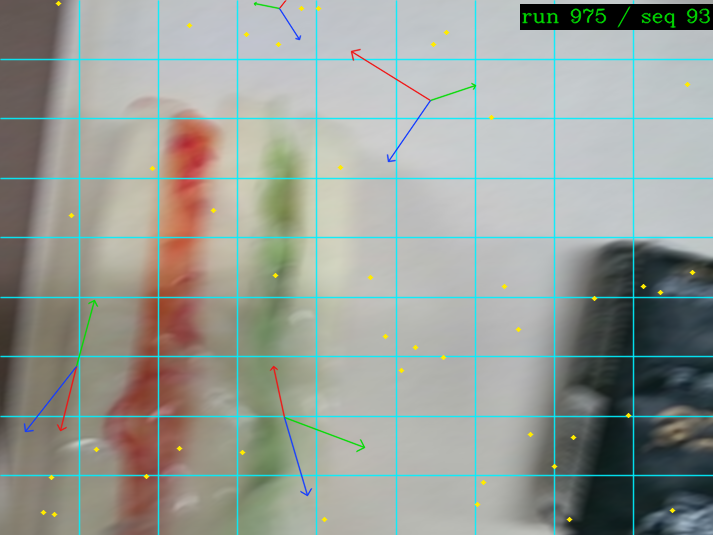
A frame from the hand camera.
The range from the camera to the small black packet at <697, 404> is 19.1 cm.
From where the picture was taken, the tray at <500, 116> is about 21.4 cm away.
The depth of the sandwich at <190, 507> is 12.2 cm.
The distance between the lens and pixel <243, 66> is 20.7 cm.
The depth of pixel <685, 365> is 19.1 cm.
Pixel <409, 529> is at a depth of 21.4 cm.
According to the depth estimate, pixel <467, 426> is 21.5 cm from the camera.
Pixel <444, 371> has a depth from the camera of 21.4 cm.
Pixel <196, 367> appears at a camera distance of 13.5 cm.
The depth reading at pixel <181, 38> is 20.6 cm.
